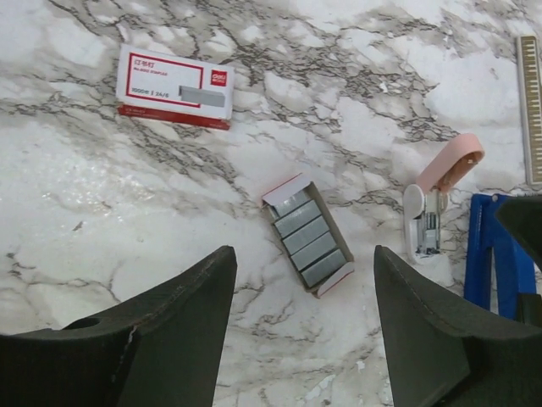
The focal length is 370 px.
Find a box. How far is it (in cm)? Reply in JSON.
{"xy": [175, 86], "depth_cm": 22.7}
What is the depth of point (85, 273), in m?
0.22
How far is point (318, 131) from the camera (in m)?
0.28
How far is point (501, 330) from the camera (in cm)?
6.6
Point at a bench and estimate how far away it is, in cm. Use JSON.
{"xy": [86, 213], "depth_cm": 21.9}
